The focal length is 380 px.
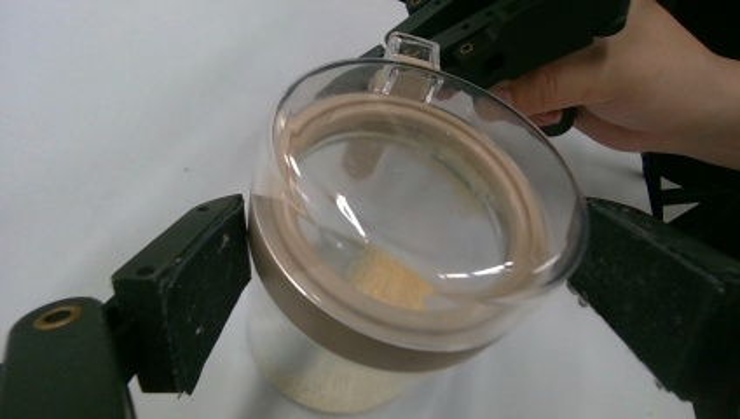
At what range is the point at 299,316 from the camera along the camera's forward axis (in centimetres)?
7.3

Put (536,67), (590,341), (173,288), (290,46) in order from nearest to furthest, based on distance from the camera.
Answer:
(173,288)
(536,67)
(590,341)
(290,46)

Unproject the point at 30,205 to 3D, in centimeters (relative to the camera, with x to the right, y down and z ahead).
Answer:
(-14.7, -0.2, 16.2)

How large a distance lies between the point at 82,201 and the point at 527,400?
0.221 m

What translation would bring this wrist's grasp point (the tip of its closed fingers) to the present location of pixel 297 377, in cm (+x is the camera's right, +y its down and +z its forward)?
(-3.7, 5.7, 3.1)

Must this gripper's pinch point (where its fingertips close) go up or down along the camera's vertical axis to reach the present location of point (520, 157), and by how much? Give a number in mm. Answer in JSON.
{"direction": "up", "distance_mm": 22}

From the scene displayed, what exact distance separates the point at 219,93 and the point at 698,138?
260mm

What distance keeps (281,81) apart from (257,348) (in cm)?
17.3

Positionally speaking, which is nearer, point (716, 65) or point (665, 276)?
point (665, 276)

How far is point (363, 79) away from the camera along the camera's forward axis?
0.103 m

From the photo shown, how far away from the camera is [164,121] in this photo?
207 mm

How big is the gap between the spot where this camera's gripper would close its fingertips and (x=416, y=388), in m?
0.085

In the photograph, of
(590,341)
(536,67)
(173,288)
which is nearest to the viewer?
(173,288)

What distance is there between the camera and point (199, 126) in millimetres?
212

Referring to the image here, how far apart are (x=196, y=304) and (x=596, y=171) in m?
0.296

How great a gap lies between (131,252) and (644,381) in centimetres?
25.6

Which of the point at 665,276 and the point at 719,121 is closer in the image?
the point at 665,276

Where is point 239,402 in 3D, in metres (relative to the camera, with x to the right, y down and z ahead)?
(-0.049, 0.072, 0.142)

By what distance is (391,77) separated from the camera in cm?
10.7

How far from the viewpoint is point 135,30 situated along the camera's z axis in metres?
0.243

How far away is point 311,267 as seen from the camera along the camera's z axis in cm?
7.1

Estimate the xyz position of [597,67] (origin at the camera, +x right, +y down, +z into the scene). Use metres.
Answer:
(0.095, -0.060, 0.157)

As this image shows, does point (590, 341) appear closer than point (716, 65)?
No

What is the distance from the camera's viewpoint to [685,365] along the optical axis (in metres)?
0.070

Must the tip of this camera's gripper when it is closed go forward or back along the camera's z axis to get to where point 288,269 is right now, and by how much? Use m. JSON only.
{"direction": "back", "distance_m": 0.042}

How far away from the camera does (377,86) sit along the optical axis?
0.342ft

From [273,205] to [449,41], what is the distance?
106 millimetres
